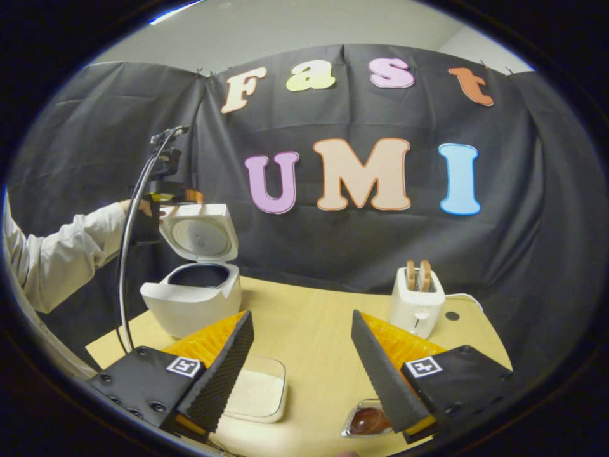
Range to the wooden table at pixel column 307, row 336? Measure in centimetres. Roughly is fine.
48 cm
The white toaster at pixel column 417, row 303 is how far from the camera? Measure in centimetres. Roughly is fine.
39 cm
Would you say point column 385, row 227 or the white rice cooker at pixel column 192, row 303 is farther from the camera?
point column 385, row 227
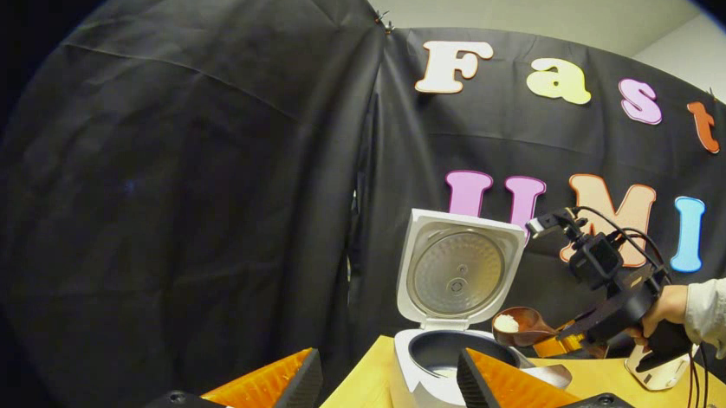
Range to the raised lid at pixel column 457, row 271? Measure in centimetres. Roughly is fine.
49 cm
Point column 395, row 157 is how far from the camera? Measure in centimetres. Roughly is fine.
88 cm
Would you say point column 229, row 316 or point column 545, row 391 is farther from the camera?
point column 229, row 316
